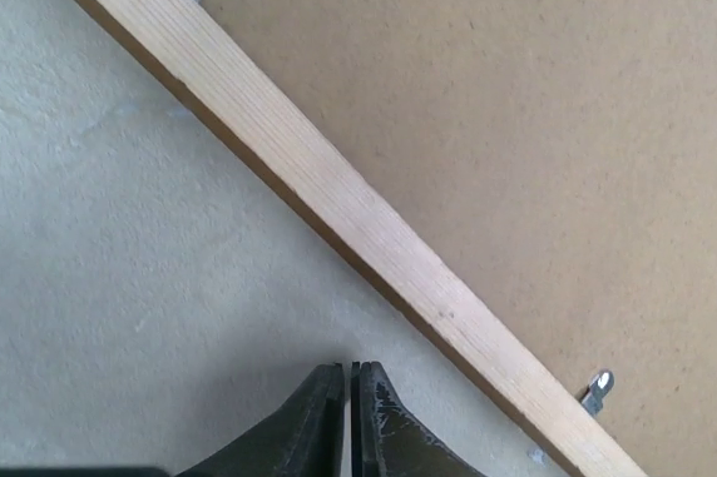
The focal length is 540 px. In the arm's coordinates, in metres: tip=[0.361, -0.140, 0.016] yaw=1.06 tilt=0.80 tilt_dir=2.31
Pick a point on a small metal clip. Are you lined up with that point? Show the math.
Small metal clip: pixel (601, 384)
Where the gripper would land if lowered straight down: (347, 373)
Offset right in the image ≈ 0.083 m
Offset up in the image ≈ -0.010 m
Image right, in the arm's axes = (cos(yaw), sin(yaw)) = (cos(1.06), sin(1.06)) = (0.489, 0.872)
Image up, in the arm's axes = (-sin(yaw), cos(yaw)) = (-0.872, 0.489)
Move = offset right · image right + offset up · image up = 0.083 · (0.489, 0.872) + (-0.010) · (-0.872, 0.489) = (0.049, 0.067) m
New position = tip + move = (0.361, -0.140) + (0.049, 0.067) = (0.410, -0.073) m
Distance to move = √(0.049² + 0.067²) = 0.083 m
Lined up (within 0.02 m)? 0.083 ≥ 0.02, so no
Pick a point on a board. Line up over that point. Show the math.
Board: pixel (622, 138)
Where the gripper would land if lowered straight down: (347, 373)
Offset right in the image ≈ 0.087 m
Offset up in the image ≈ 0.068 m
Image right, in the arm's axes = (cos(yaw), sin(yaw)) = (cos(1.06), sin(1.06)) = (0.489, 0.872)
Image up, in the arm's axes = (-sin(yaw), cos(yaw)) = (-0.872, 0.489)
Move = offset right · image right + offset up · image up = 0.087 · (0.489, 0.872) + 0.068 · (-0.872, 0.489) = (-0.017, 0.109) m
New position = tip + move = (0.361, -0.140) + (-0.017, 0.109) = (0.344, -0.031) m
Distance to move = √((-0.017)² + 0.109²) = 0.110 m
Lined up already (within 0.02 m)? 0.110 ≥ 0.02, so no
